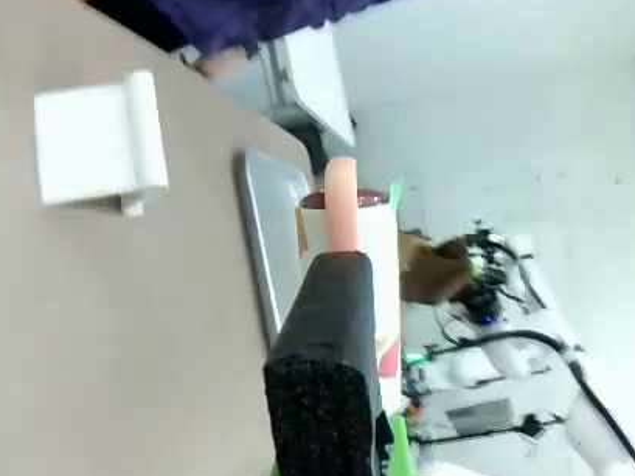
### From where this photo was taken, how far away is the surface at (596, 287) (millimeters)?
It's 3708 mm away.

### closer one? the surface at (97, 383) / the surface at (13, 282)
It's the surface at (13, 282).

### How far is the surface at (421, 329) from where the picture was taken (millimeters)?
About 3655 mm.

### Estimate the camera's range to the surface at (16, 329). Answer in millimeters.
I'd estimate 389 mm.

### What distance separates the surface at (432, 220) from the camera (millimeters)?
Roughly 4277 mm from the viewpoint.

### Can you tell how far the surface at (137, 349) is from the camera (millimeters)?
534 mm, roughly.

